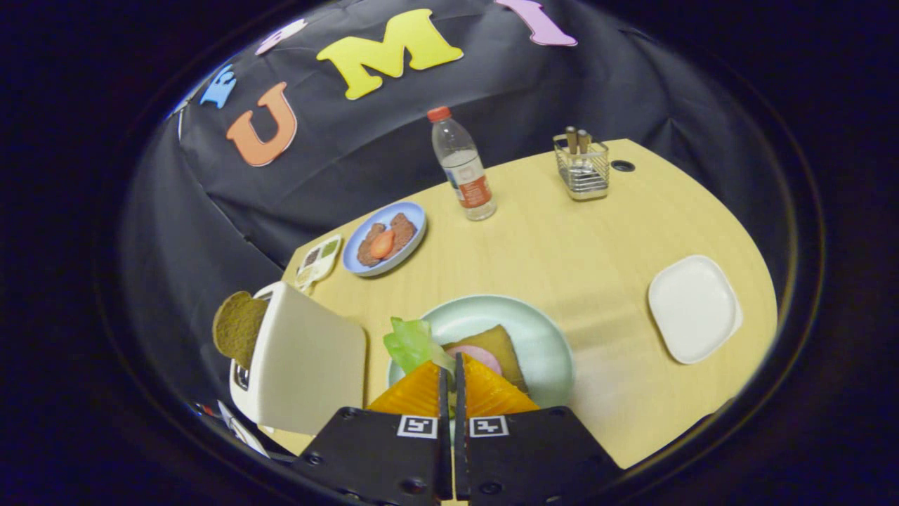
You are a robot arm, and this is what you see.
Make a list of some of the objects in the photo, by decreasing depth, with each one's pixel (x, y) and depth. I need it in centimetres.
blue bowl: [414, 211], 49.2 cm
brown meat patty: [404, 230], 45.4 cm
metal wire basket: [585, 176], 32.6 cm
clear plastic bottle: [456, 151], 30.7 cm
brown bread slice: [496, 340], 21.9 cm
pink ham slice: [480, 354], 21.1 cm
light green plate: [543, 354], 20.1 cm

